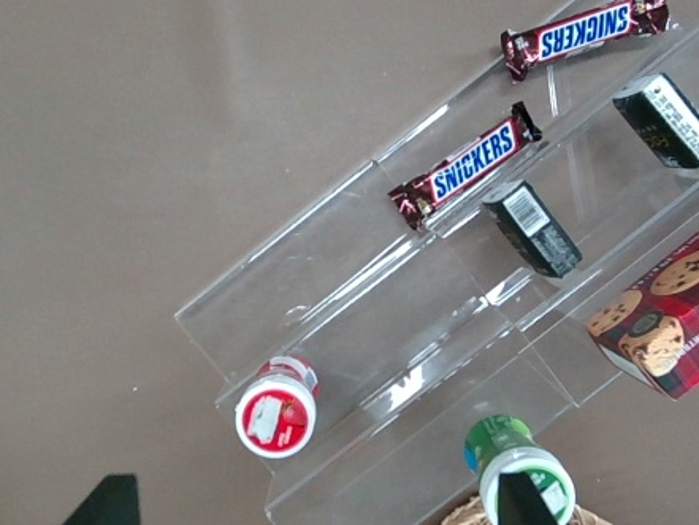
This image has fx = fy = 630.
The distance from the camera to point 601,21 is 20.3 inches.
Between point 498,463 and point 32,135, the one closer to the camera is point 498,463.
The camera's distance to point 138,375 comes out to 23.4 inches.
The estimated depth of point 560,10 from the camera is 22.2 inches.
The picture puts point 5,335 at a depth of 23.3 inches.
